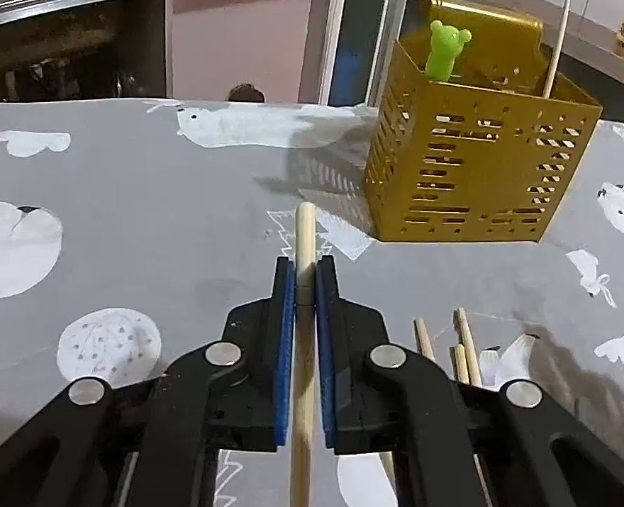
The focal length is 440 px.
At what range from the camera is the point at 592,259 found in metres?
0.336

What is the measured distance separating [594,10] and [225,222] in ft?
6.091

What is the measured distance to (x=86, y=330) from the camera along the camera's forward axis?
0.756 ft

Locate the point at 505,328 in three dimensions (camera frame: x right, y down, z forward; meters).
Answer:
(0.131, 0.056, 0.277)

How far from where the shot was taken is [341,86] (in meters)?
1.550

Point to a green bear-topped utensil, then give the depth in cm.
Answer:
[444,52], 21.6 cm

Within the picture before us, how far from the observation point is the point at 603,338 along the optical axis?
0.276 m

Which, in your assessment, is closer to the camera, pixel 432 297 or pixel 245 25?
pixel 432 297

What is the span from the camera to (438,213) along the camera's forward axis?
311 mm

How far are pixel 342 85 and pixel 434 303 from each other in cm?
141.5

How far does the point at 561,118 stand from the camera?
262mm

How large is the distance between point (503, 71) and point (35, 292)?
0.380 metres

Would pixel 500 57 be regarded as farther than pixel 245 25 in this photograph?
No

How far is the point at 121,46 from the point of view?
110.5 centimetres

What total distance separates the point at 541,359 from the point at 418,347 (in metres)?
0.089

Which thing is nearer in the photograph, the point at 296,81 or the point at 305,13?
the point at 305,13

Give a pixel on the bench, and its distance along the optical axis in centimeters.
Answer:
(133, 223), 29.4 centimeters

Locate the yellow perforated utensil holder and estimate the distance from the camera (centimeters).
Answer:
[473, 173], 28.8 centimeters

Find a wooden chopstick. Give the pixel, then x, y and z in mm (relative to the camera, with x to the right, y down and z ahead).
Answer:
[301, 393], at (-3, 39, 116)

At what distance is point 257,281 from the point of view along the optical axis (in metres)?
0.278

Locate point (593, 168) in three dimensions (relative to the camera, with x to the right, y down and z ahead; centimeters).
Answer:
(34.1, -8.5, 44.4)
